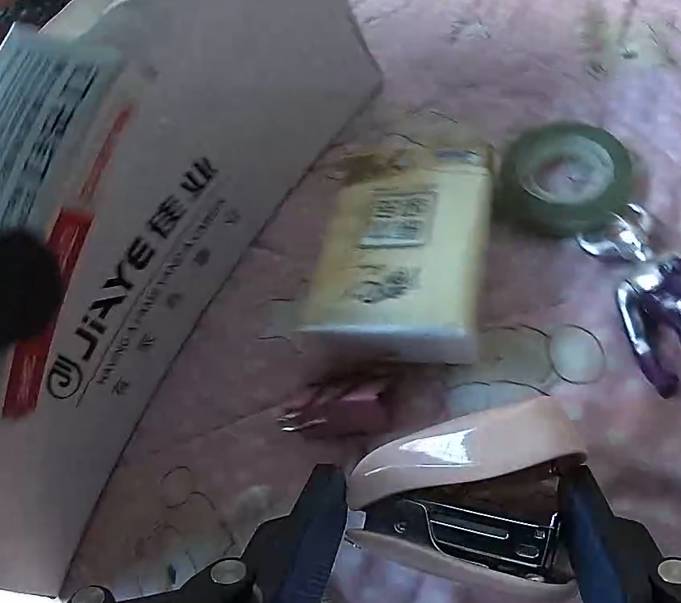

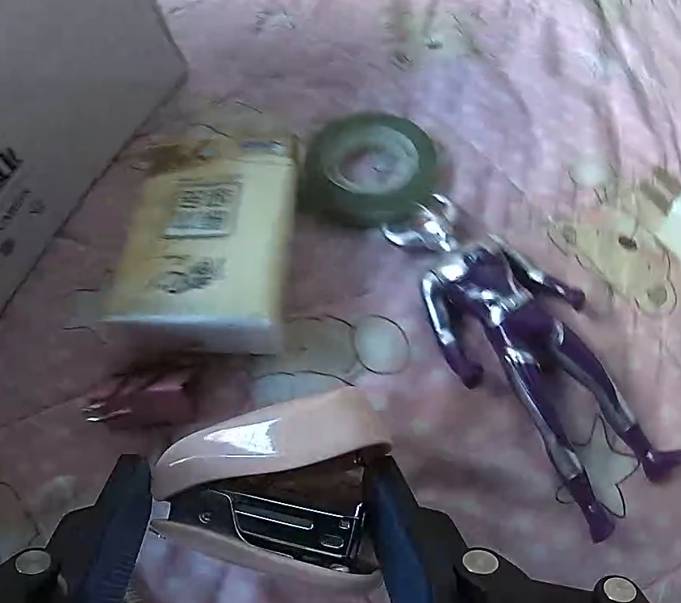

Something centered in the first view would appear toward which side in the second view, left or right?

left

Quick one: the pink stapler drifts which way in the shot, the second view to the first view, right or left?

right

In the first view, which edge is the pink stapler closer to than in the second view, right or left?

right

